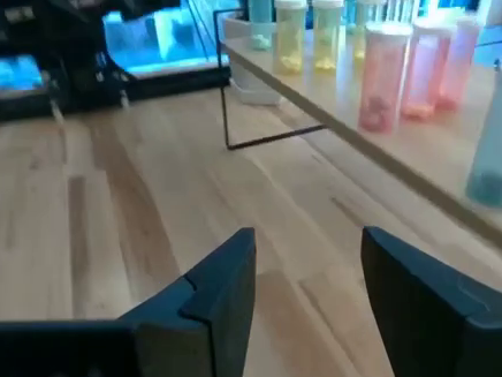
Question: Tell me the sideways distance I'd have to cover to line up with the pink-red bottle near [388, 35]. A rough figure will do. Answer in a sentence.
Answer: Compared with the fingertips, the pink-red bottle near [388, 35] sits off to the side by 5 centimeters to the right.

Question: does the gripper need to shift left to line up with the pink bottle near [428, 44]
Answer: No

Question: What is the forward (approach-axis) distance from the jaw tips to the pink-red bottle near [388, 35]? A rough figure will do. Answer in a sentence.
Answer: Only counting the approach direction, the pink-red bottle near [388, 35] is forward of the fingertip plane by 12 centimeters.

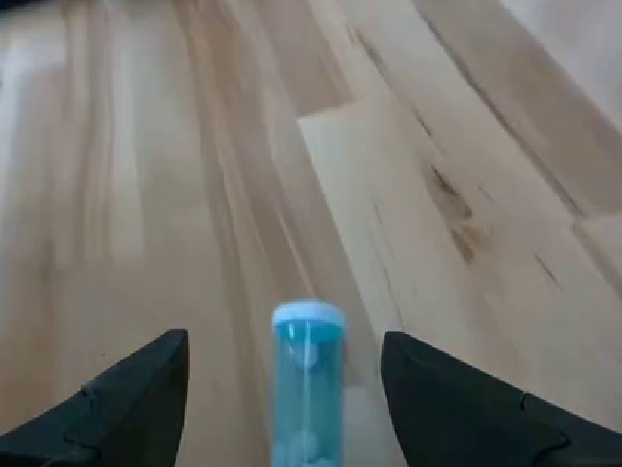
Question: Tell me the sideways distance I'd have to cover to line up with the pale blue medicine bottle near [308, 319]. A rough figure will do. Answer in a sentence.
Answer: Compared with the fingertips, the pale blue medicine bottle sits off to the side by 1 centimeter to the right.

Question: What is the forward (approach-axis) distance from the jaw tips to the pale blue medicine bottle? A rough figure will do. Answer in a sentence.
Answer: Only counting the approach direction, the pale blue medicine bottle is forward of the fingertip plane by 6 centimeters.

